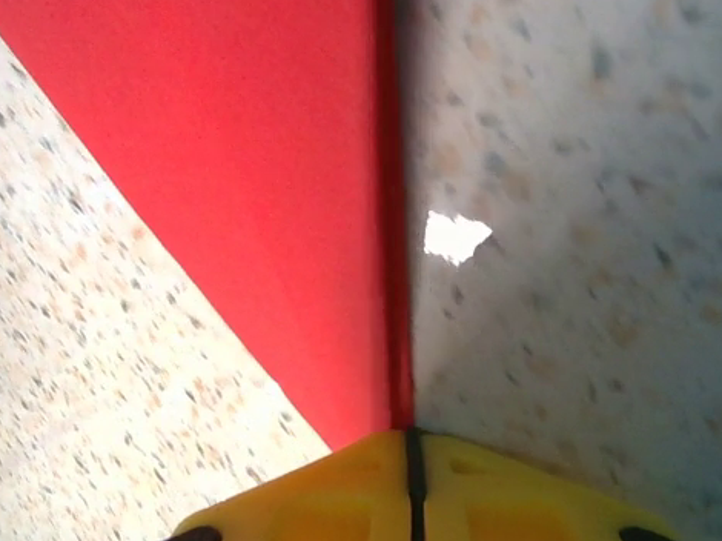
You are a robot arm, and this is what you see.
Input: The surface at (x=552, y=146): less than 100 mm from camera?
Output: yes
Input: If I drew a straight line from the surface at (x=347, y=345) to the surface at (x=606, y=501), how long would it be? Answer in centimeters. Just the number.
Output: 4.2
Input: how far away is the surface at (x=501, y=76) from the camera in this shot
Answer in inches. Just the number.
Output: 2.5
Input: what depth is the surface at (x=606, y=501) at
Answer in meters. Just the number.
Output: 0.067
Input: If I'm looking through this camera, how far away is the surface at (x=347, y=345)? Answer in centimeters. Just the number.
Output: 9.3
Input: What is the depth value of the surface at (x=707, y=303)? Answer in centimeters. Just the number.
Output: 6.0
